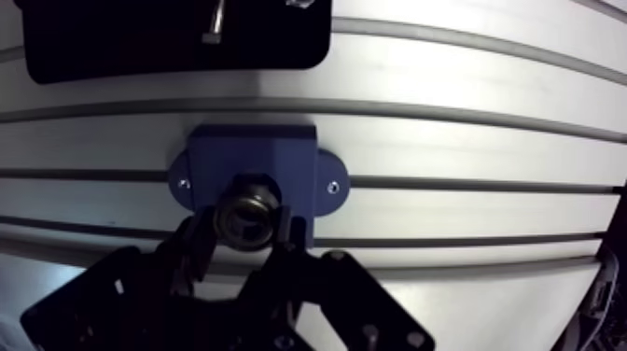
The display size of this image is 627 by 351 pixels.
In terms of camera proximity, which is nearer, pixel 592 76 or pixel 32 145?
pixel 592 76

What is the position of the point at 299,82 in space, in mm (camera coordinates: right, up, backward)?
(-6, 60, -205)

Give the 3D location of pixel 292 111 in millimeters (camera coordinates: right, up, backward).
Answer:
(-10, 45, -214)

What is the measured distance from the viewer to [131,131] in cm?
21.6

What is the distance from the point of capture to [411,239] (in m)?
0.262

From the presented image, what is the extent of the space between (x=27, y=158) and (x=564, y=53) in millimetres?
413

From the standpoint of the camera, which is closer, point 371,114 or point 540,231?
point 371,114

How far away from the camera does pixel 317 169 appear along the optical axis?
221 mm

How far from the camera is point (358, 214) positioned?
246mm

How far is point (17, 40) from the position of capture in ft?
0.591

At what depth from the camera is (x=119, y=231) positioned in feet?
0.841

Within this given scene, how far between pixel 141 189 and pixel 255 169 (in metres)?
0.096

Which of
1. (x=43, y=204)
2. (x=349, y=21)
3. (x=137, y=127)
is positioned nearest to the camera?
(x=349, y=21)

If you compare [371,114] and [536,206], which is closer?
[371,114]

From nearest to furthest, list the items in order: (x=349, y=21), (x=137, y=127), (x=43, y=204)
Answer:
(x=349, y=21) < (x=137, y=127) < (x=43, y=204)

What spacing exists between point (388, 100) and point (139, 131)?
6.36 inches

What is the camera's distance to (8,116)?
210 mm

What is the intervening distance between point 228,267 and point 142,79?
0.152m

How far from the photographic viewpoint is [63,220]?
0.248 meters

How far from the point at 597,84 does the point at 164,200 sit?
1.104ft

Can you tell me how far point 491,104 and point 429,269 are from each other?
0.137 metres

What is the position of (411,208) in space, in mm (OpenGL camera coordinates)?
(71, -16, -244)

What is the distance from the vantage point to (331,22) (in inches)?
6.87
